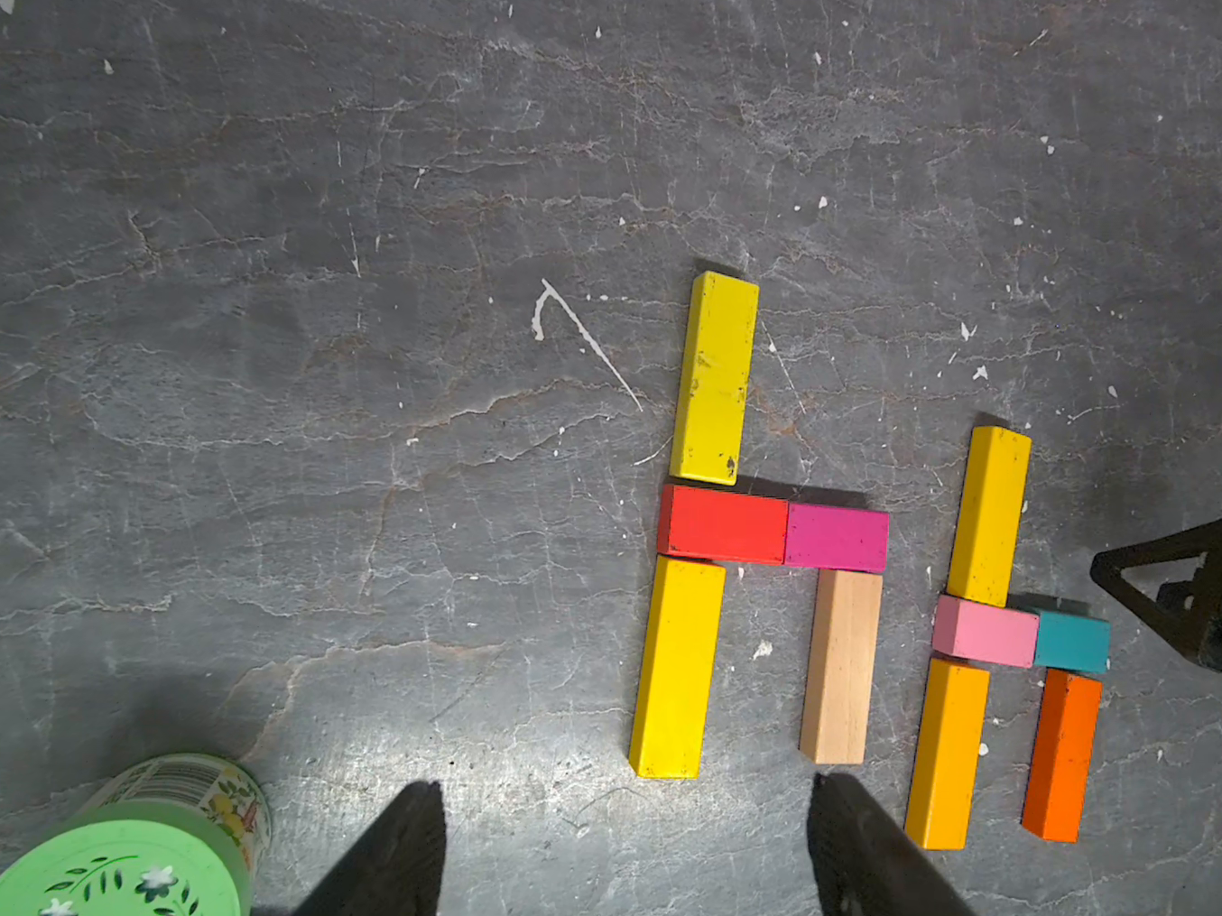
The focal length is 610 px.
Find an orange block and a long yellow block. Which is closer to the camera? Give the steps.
Orange block: pixel (1073, 694), depth: about 35.1 cm
Long yellow block: pixel (688, 581), depth: about 27.2 cm
Comparison: 27.2 < 35.1
Answer: long yellow block
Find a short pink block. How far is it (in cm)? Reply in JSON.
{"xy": [983, 633], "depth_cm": 32.7}
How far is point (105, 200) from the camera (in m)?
0.214
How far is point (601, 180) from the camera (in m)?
0.274
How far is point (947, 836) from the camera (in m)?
0.319
